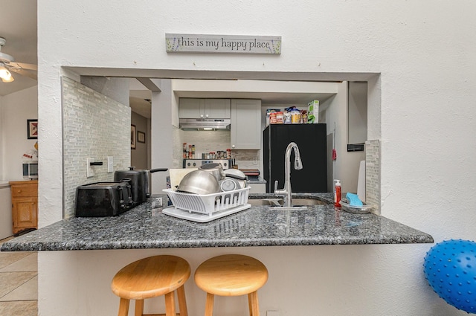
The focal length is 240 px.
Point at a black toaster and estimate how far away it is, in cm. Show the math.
Location: (103, 199)
Edges: (76, 203), (131, 195)
Size in pixels = sqrt((131 - 76)^2 + (203 - 195)^2) = 56 px
Actual size: about 27.0 cm
Distance from the camera = focal length * actual size / size in pixels = 240 * 27.0 / 56 = 115.7 cm
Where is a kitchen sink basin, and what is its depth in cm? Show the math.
Location: (280, 202)
Edges: (248, 201), (327, 203)
Size in pixels = sqrt((327 - 248)^2 + (203 - 201)^2) = 79 px
Actual size: about 55.7 cm
Distance from the camera = focal length * actual size / size in pixels = 240 * 55.7 / 79 = 169.2 cm
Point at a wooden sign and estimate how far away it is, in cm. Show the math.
Location: (223, 44)
Edges: (165, 42), (280, 45)
Size in pixels = sqrt((280 - 165)^2 + (45 - 42)^2) = 115 px
Actual size: about 55.9 cm
Distance from the camera = focal length * actual size / size in pixels = 240 * 55.9 / 115 = 116.7 cm
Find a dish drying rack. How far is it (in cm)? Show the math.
Location: (207, 204)
Edges: (162, 210), (247, 201)
Size in pixels = sqrt((247 - 162)^2 + (210 - 201)^2) = 85 px
Actual size: about 41.8 cm
Distance from the camera = focal length * actual size / size in pixels = 240 * 41.8 / 85 = 118.0 cm
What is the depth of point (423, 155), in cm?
124.5
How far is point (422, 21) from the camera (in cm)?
122.5
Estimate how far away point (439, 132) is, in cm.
124.4
